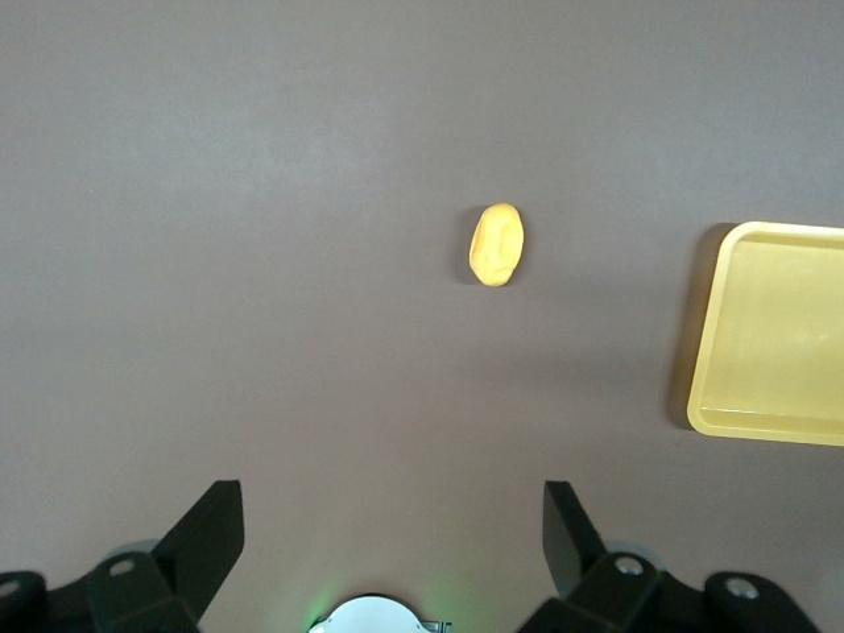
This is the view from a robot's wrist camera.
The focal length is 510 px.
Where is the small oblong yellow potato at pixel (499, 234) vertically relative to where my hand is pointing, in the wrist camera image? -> Target offset 12.3 centimetres up.
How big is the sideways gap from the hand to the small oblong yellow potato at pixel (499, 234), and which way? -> Around 9.0 centimetres right.
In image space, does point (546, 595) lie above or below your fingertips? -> Point (546, 595) appears below the fingertips in the picture.
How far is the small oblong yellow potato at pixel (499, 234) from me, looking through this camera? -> Around 56.0 centimetres.
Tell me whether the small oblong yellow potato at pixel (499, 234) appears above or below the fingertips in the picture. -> In the picture, the small oblong yellow potato at pixel (499, 234) is above the fingertips.
